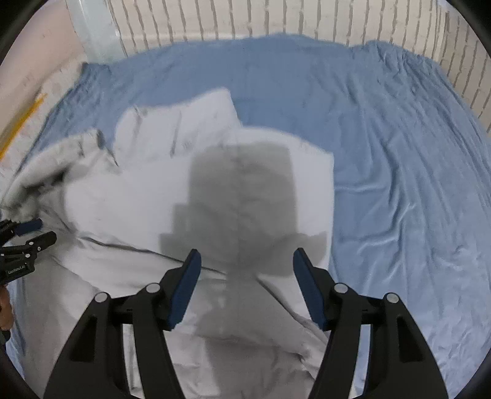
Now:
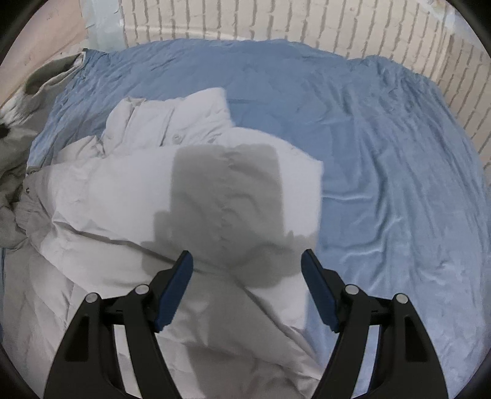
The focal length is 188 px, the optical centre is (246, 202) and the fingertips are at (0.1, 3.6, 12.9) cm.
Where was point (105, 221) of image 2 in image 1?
[126, 234]
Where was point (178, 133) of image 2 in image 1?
[188, 139]
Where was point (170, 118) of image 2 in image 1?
[178, 124]
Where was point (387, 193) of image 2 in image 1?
[399, 180]
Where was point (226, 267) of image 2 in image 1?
[243, 265]
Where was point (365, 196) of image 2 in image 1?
[378, 185]
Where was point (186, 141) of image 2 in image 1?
[196, 146]
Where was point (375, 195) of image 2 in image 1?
[388, 184]
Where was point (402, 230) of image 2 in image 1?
[416, 218]
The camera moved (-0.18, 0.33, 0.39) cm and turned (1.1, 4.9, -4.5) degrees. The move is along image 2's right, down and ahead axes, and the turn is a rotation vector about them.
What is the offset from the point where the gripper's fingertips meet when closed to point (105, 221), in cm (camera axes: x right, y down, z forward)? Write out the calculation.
Match in image 1: (126, 234)
Lens distortion: too large to triangulate
Estimated depth ~ 14.4 cm
Right of the camera ~ -13.6 cm
Down from the camera ~ 1.8 cm
From the fingertips = (right, down, depth) - fingertips = (-13.6, 1.8, 14.4) - (0.1, 3.6, 12.9) = (-13.7, -1.8, 1.5) cm
If I closed now, would that point be between the fingertips? no
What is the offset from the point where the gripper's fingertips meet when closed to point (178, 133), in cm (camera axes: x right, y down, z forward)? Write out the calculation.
Match in image 1: (188, 139)
Lens distortion: small
Corrected for the turn = (188, 139) rotated by (-1.1, -4.9, 4.5) degrees = (176, 136)
Disparity in y = 136 - 133 = 3 px, too small to triangulate
Estimated depth ~ 22.3 cm
Right of the camera ~ -8.9 cm
Down from the camera ~ -9.0 cm
From the fingertips = (right, down, depth) - fingertips = (-8.9, -9.0, 22.3) - (0.1, 3.6, 12.9) = (-9.0, -12.6, 9.4) cm
If I closed now, would that point be between the fingertips? no
